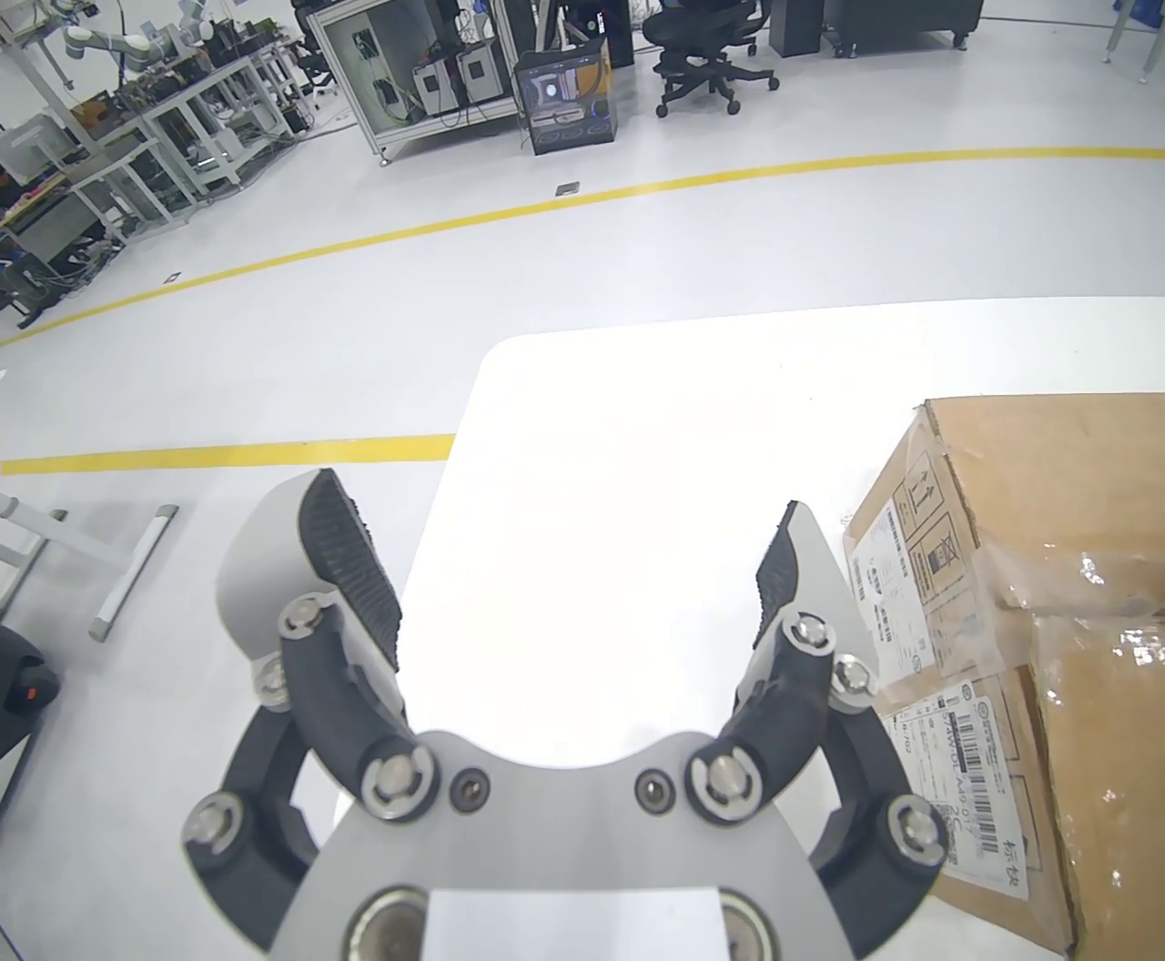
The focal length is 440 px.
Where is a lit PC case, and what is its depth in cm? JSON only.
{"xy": [565, 102], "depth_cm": 226.8}
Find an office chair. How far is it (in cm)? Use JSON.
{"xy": [715, 44], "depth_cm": 223.4}
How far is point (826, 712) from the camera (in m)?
0.071
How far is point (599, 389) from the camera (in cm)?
50.9
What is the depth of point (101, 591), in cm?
130.1
